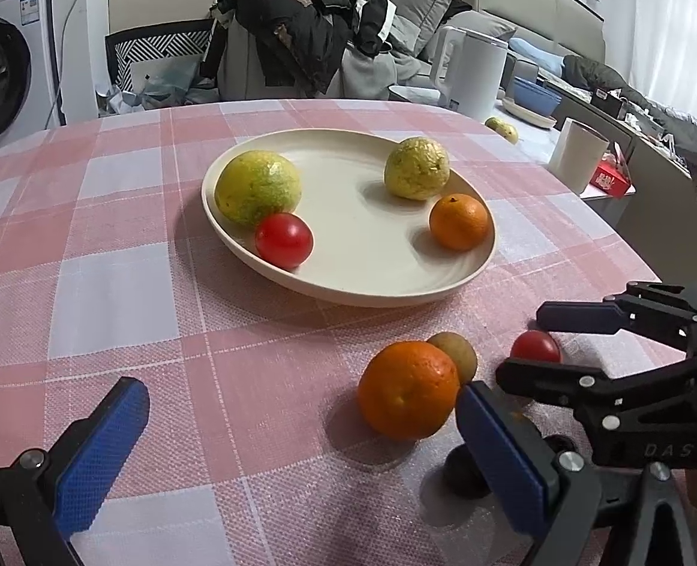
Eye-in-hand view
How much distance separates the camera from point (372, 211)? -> about 26.4 cm
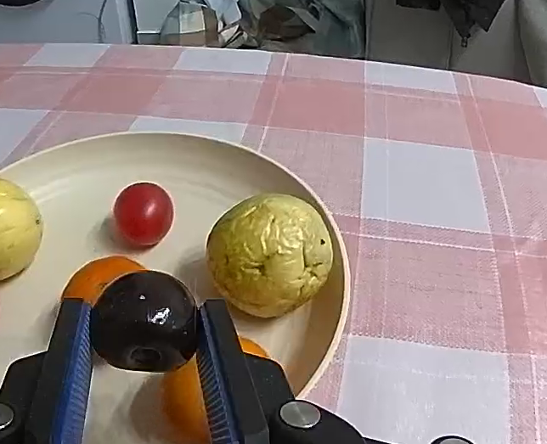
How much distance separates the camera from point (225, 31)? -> about 123.2 cm
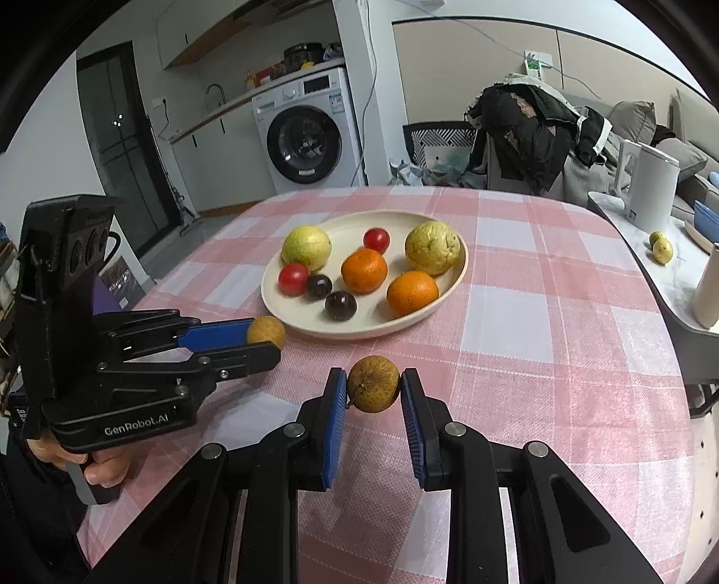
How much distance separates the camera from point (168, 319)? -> about 15.8 cm
